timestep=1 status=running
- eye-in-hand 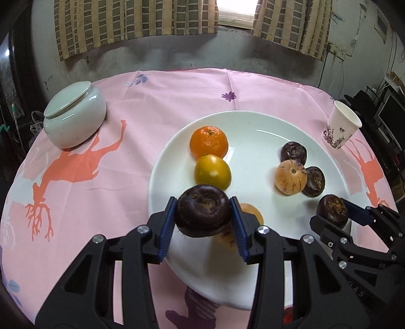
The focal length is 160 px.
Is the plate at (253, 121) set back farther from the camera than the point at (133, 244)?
Yes
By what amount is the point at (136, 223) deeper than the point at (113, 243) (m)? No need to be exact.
0.08
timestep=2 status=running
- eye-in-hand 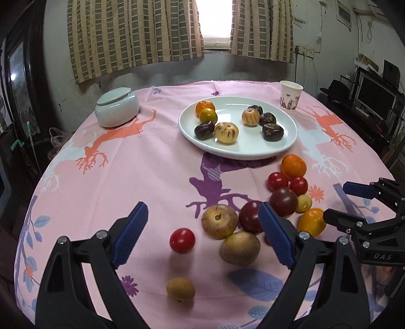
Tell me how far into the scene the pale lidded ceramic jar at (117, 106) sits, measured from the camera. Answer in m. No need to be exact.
0.34
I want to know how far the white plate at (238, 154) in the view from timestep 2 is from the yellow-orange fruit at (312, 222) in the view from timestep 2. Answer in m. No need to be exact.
0.14
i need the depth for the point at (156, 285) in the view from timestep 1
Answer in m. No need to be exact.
0.11
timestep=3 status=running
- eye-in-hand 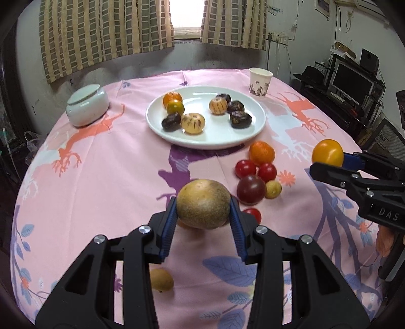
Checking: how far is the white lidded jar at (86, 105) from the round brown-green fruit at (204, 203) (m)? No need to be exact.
0.39
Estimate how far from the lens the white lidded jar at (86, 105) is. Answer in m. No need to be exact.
0.30
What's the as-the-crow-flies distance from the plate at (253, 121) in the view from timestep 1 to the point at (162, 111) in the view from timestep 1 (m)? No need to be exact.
0.15
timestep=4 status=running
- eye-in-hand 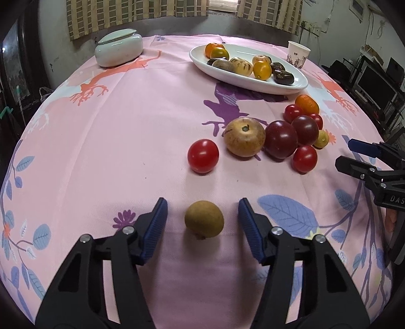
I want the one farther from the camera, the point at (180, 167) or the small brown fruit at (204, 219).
point at (180, 167)
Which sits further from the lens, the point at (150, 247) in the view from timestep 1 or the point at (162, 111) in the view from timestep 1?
point at (162, 111) in the view from timestep 1
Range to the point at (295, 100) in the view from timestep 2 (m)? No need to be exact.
0.37
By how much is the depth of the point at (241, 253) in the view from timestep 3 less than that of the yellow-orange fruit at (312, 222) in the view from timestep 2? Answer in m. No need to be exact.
0.07
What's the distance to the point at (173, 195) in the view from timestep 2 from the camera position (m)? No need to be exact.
0.22
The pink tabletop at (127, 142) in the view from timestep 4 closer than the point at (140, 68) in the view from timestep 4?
Yes
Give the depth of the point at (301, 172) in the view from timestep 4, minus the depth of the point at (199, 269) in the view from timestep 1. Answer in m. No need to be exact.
0.04
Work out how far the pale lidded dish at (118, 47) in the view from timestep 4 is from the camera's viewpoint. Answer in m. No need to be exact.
0.26
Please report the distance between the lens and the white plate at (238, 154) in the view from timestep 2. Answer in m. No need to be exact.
0.22
